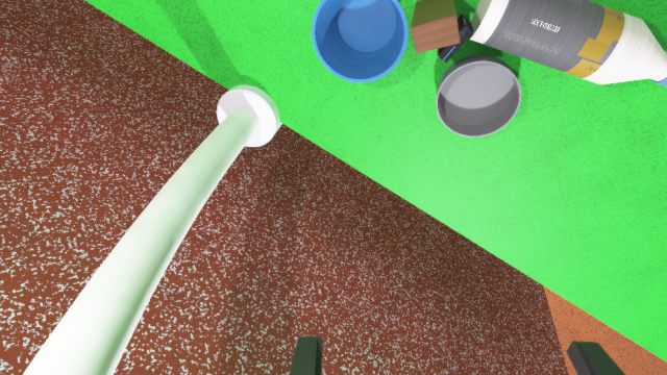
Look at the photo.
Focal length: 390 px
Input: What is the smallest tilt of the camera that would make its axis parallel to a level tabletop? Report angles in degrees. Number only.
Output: 53
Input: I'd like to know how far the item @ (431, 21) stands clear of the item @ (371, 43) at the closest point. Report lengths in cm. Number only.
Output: 0.8
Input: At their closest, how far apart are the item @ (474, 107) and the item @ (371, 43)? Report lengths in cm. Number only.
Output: 6.6
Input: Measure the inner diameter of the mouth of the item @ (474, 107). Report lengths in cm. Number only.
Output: 9.2
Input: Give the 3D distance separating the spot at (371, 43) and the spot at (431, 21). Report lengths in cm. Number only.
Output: 14.6
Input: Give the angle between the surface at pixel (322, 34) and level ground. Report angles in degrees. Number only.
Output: 80
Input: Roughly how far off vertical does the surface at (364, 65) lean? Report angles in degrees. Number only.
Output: 13
